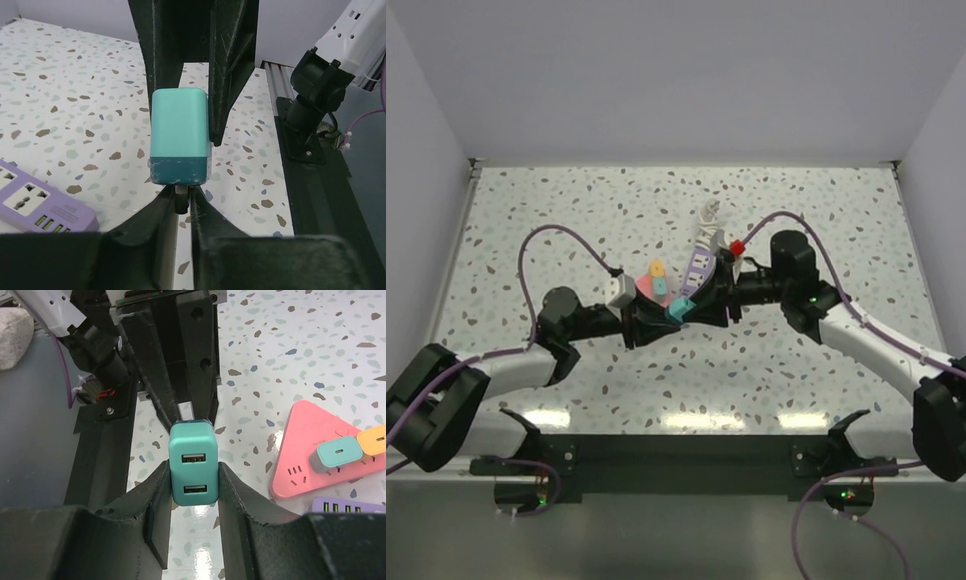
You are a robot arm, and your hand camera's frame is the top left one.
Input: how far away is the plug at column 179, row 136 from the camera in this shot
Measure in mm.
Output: about 106 millimetres
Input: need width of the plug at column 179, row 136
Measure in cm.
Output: about 2.7 centimetres
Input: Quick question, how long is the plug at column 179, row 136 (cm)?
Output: about 4.4 centimetres
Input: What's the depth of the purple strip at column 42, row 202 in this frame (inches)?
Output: about 10.4 inches
